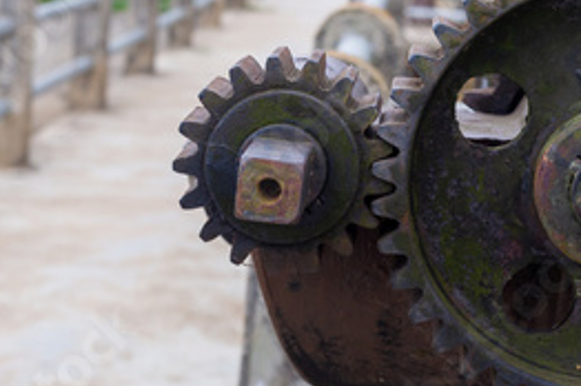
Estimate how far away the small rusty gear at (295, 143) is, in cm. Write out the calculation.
Opposite edges: (176, 156), (389, 155)
Real size ≈ 20.1 cm
Size in the image = √((389 - 176)² + (156 - 155)²) = 213 px
Focal length ≈ 1290 px
Distance = focal length · real size / size in the image = 1290 · 20.1 / 213 = 121.7 cm
